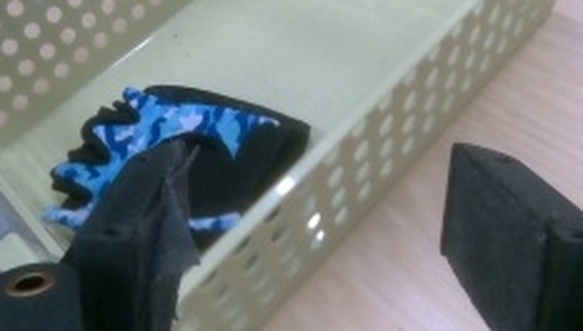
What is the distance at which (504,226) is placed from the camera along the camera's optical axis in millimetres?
84

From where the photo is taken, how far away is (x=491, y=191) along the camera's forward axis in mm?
88

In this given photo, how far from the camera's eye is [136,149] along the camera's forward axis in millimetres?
269

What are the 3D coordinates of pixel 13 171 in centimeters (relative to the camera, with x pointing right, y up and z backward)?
(-15.9, -0.4, -30.3)

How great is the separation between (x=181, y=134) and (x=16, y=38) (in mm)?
114

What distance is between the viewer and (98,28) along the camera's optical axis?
0.32 meters

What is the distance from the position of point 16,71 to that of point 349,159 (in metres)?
0.21

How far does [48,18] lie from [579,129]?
0.28 metres

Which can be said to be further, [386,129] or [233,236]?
[386,129]

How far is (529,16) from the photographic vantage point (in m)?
0.27

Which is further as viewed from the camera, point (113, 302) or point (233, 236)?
point (233, 236)

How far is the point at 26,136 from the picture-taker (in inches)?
12.61

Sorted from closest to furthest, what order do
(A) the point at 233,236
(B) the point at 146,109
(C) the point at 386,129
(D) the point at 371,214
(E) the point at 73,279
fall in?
(E) the point at 73,279 → (A) the point at 233,236 → (C) the point at 386,129 → (D) the point at 371,214 → (B) the point at 146,109

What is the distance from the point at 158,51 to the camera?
342mm

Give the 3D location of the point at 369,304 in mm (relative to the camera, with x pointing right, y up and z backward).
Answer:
(32, -58, -232)

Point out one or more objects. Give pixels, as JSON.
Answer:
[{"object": "glove", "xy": [168, 146]}]

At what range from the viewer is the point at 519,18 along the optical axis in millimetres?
262
